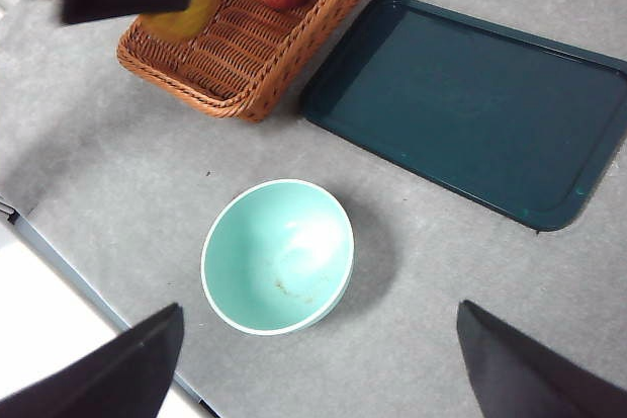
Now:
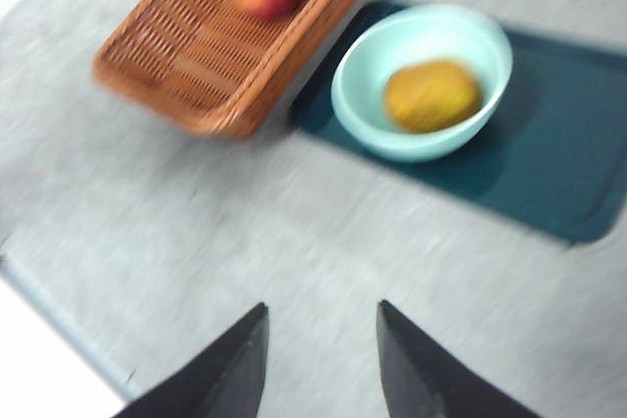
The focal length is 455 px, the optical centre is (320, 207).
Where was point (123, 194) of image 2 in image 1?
[144, 170]
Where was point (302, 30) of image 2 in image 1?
[313, 26]
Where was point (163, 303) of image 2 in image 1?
[180, 268]
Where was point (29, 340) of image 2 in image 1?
[58, 298]
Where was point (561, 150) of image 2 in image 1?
[539, 146]
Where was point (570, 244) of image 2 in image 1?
[540, 229]
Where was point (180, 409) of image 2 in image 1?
on the gripper
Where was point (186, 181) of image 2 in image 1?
[201, 160]
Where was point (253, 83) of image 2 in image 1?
[266, 75]
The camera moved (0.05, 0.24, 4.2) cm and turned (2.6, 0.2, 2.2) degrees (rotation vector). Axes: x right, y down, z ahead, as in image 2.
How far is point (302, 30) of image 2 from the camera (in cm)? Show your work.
Same point in image 1: (313, 26)
Lens distortion: small
Corrected for the turn = (313, 26) rotated by (-2.6, -0.2, -2.2) degrees = (305, 50)
Shift in y = 50 - 30 = 20 px
Pixels from centre = 50 - 207 = -157 px
Depth = (focal length × move down - pixels from centre × move ahead) / shift = (455 × 0.24 - (-157) × 4.2) / 20 = (109.2 - (-659.4)) / 20 = 768.6 / 20 = 38.4 cm
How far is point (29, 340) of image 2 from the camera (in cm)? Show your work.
Same point in image 1: (58, 298)
Lens distortion: small
Corrected for the turn = (58, 298) rotated by (-2.6, -0.2, -2.2) degrees = (57, 330)
Shift in x = 57 - 29 = 28 px
Pixels from centre = 57 - 320 = -263 px
Depth = (focal length × move right - pixels from centre × move ahead) / shift = (455 × 0.05 - (-263) × 4.2) / 28 = (22.75 - (-1104.6)) / 28 = 1127.35 / 28 = 40.3 cm
